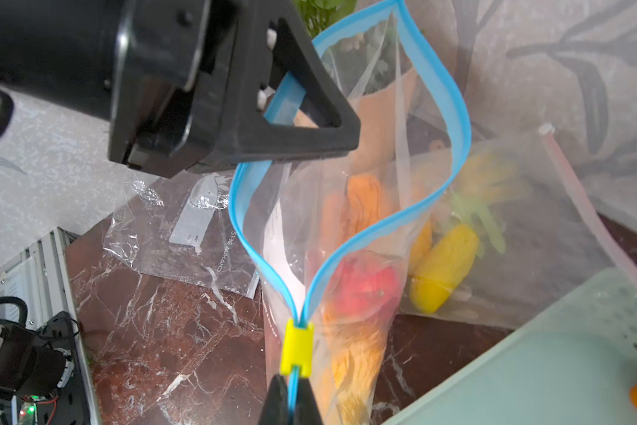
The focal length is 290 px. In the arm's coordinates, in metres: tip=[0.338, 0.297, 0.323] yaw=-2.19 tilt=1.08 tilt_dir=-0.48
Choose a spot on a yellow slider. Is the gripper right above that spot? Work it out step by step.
Yellow slider: at (298, 347)
Spot straight below the gripper: (289, 385)
Error right in the image ≈ 0.007 m
Error up in the image ≈ 0.007 m
Image right, in the arm's axes = (cos(yaw), sin(yaw)) = (cos(-2.19), sin(-2.19)) = (-0.580, -0.814)
Image up, in the arm's axes = (-sin(yaw), cos(yaw)) = (0.814, -0.580)
Move = error right × image right + error up × image up = 0.007 × (-0.580, -0.814) + 0.007 × (0.814, -0.580) = (0.002, -0.010) m
New position = tip + move = (0.338, 0.297) + (0.002, -0.010) = (0.340, 0.287) m
Distance to move = √(0.002² + (-0.010)²) = 0.010 m
Lined up (within 0.02 m)? 0.010 < 0.02, so yes
